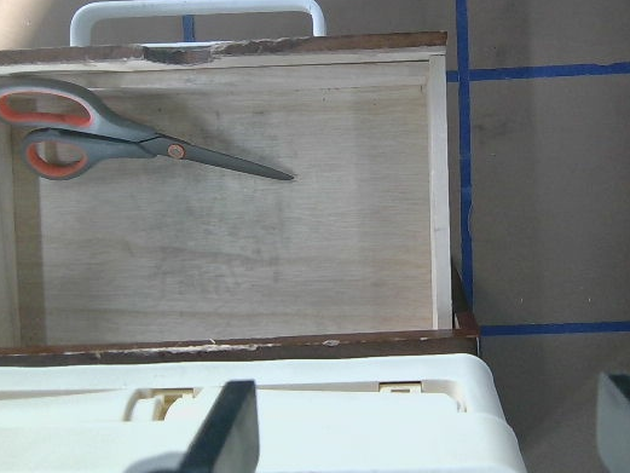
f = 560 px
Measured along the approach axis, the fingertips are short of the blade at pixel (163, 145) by 224mm.
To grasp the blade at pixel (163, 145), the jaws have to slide left.
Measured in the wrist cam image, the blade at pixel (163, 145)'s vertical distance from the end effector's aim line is 61mm up.
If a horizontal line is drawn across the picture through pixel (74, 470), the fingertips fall above it.
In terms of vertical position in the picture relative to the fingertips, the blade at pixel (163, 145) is further up.
